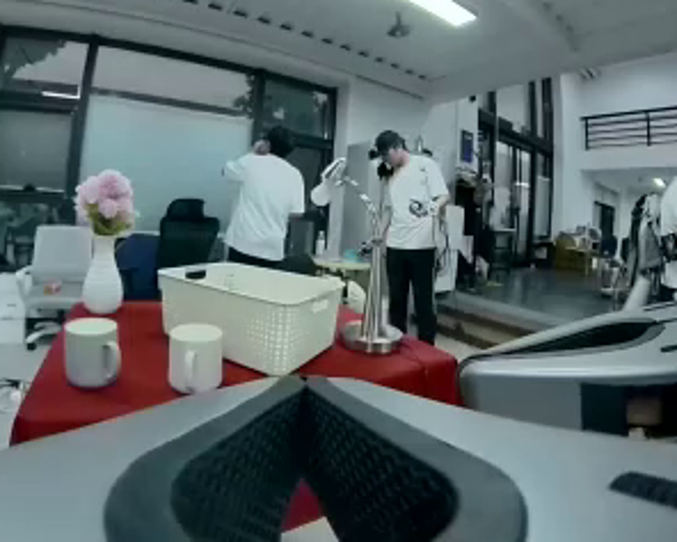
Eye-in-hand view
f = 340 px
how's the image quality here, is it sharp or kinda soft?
it's a bit soft and low-res, with a cool tint and some wide-angle distortion.
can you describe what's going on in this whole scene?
a gripper points toward a table with a red cloth that holds two mugs, a white basket, a vase of pink flowers and a silver lamp-like object. behind it, two people in white tops stand in a bright indoor space with big windows and office chairs.
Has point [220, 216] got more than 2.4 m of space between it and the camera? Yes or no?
yes
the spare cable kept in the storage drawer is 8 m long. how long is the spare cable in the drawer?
8 m
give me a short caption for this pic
robot gripper facing a table with a red cloth
